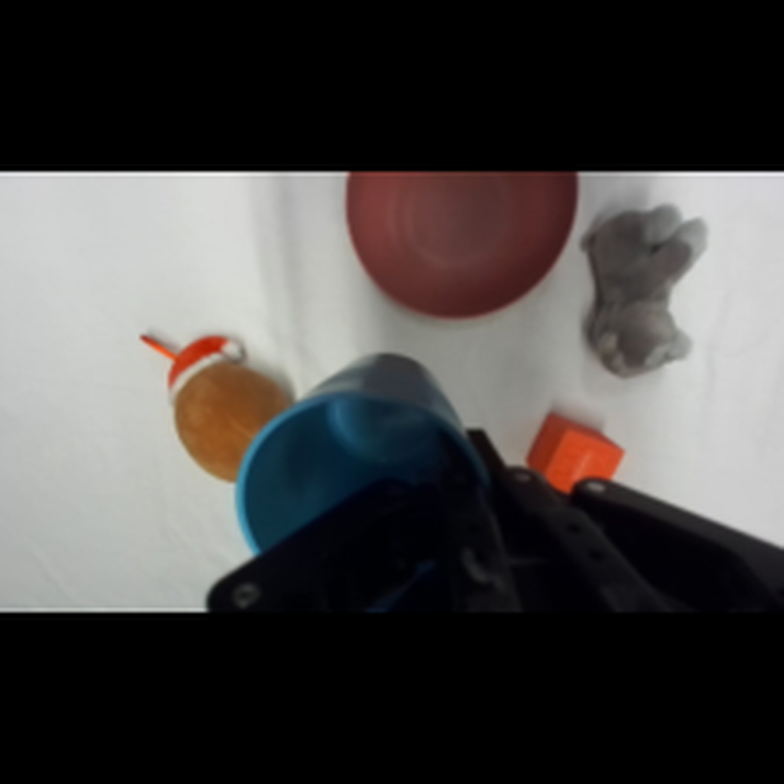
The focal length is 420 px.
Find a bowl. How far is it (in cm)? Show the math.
Position in the image: (460, 236)
Edge pixels: (355, 245), (561, 245)
Apparent size = 561 - 355 = 206 px
Actual size ~ 17.0 cm
Depth = focal length * actual size / apparent size = 420 * 17.0 / 206 = 34.7 cm
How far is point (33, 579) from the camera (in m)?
0.496
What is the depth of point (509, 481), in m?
0.116
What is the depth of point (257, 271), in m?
0.406
